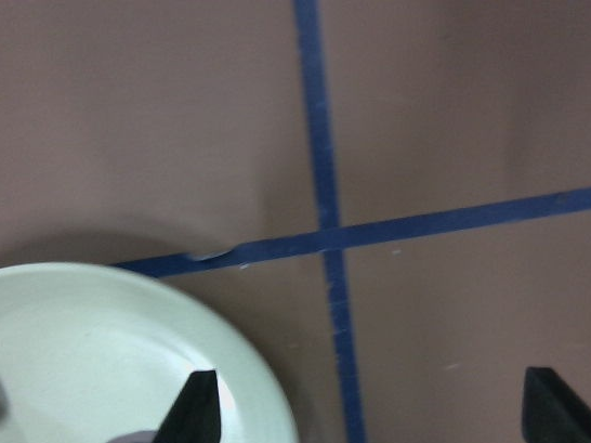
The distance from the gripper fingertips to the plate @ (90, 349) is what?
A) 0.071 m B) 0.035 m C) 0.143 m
C
